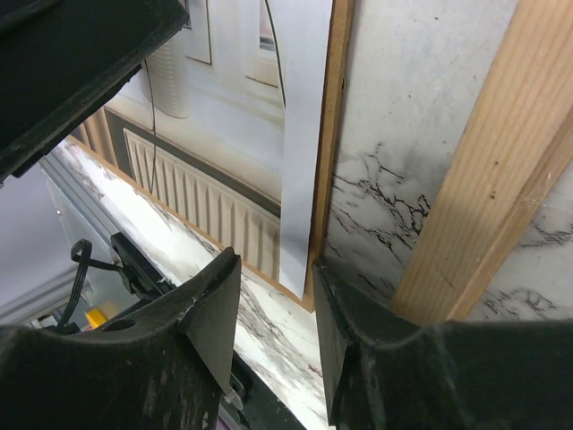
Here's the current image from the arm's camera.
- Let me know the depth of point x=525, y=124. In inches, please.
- 2.8 inches
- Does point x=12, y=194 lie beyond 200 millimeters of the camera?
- yep
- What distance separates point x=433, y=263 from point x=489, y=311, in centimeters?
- 2.7 centimeters
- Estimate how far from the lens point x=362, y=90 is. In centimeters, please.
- 10.4 centimeters
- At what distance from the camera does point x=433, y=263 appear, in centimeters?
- 9.9 centimeters
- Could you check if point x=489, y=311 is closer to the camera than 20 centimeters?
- yep
